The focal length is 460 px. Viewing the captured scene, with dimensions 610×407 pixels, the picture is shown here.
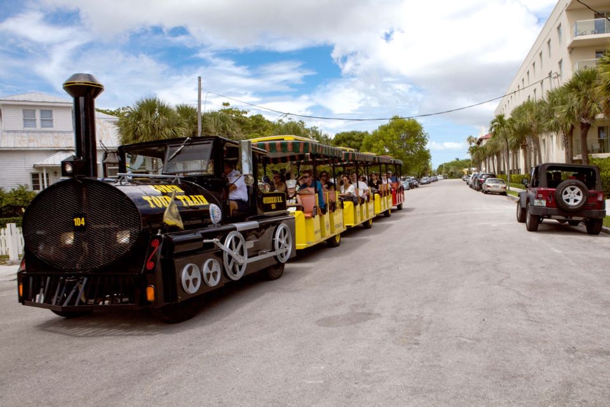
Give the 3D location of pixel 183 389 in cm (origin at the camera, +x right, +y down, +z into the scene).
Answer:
(-96, 148, 367)

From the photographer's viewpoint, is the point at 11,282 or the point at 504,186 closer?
the point at 11,282

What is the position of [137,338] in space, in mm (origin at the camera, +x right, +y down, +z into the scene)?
(-1841, 1477, 5066)

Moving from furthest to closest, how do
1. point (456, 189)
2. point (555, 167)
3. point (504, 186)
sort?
point (456, 189) → point (504, 186) → point (555, 167)

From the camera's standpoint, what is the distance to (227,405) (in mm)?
3375

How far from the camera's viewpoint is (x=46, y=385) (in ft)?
12.7

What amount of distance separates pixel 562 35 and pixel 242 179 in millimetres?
34481

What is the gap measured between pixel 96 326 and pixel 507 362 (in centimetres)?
456

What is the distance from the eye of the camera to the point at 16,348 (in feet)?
15.9

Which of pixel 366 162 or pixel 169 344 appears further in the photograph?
pixel 366 162

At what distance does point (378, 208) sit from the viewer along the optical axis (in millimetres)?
17188

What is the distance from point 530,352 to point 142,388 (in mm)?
3418

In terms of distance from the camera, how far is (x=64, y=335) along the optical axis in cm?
530

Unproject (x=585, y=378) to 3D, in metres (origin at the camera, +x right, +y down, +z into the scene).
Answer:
(2.22, 1.38, 3.65)

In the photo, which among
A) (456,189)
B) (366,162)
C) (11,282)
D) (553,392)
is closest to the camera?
(553,392)

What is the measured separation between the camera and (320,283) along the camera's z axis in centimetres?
752

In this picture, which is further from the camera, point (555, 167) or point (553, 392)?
point (555, 167)

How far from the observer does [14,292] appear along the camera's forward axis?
809 cm

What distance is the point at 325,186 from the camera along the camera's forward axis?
39.0 feet

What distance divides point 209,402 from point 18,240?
1067cm

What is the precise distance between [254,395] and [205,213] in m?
3.00

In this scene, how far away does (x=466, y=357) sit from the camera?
414 centimetres

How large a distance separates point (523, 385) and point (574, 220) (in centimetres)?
1019
